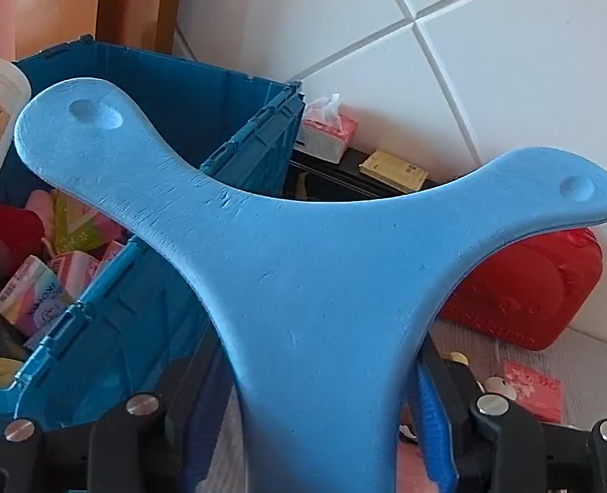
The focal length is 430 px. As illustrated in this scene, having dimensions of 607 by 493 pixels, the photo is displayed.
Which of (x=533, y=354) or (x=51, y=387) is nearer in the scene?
(x=51, y=387)

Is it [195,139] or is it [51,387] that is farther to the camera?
[195,139]

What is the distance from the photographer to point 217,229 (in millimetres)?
124

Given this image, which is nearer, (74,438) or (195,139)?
(74,438)

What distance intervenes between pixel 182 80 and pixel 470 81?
0.47 metres

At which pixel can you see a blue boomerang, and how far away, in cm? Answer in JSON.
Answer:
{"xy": [315, 273], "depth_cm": 11.6}

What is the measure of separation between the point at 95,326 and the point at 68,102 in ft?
0.42

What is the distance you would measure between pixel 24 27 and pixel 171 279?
2.824 feet

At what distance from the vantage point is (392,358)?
0.341ft

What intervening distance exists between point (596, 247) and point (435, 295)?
0.63m

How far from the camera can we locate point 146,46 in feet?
2.29

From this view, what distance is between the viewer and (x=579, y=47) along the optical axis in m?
0.53

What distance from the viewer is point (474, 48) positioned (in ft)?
1.97

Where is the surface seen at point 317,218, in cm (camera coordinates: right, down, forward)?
(0.4, -0.8, 12.6)

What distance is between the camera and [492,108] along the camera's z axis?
64.1 centimetres

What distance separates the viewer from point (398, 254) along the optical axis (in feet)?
0.39

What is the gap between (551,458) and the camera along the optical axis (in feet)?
0.22

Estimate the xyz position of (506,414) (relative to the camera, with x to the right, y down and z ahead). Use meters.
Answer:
(0.041, 0.036, 0.076)
